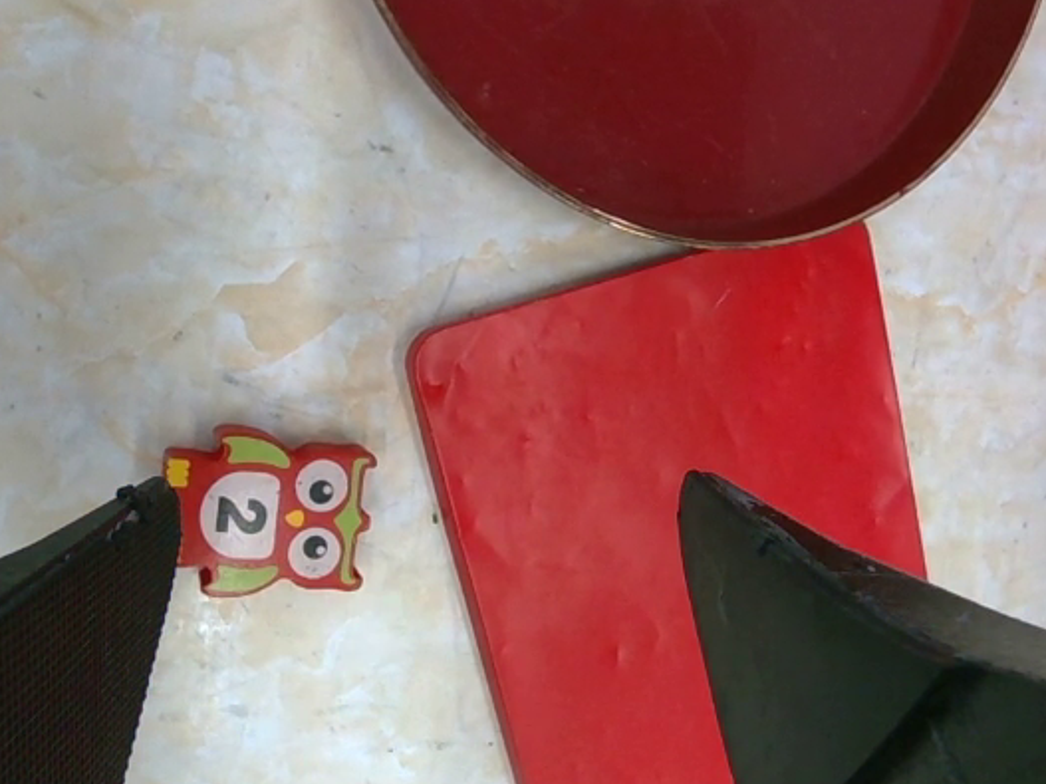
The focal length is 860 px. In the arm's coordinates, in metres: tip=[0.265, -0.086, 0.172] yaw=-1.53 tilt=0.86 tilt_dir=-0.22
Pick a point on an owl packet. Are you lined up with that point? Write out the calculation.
Owl packet: at (270, 495)
Spot straight below the gripper: (300, 420)
Error right in the picture ~ -0.012 m
Error up in the picture ~ -0.024 m
Picture right, in the arm's axes = (cos(yaw), sin(yaw)) = (cos(-1.53), sin(-1.53)) = (0.041, -0.999)
Picture up, in the arm's axes = (-sin(yaw), cos(yaw)) = (0.999, 0.041)
Move = error right * picture right + error up * picture up = -0.012 * (0.041, -0.999) + (-0.024) * (0.999, 0.041) = (-0.024, 0.011) m
Goal = tip + move = (0.265, -0.086) + (-0.024, 0.011) = (0.241, -0.075) m
Length of the move = sqrt((-0.024)**2 + 0.011**2) = 0.026 m
Lined up (within 0.02 m)? 0.026 >= 0.02, so no
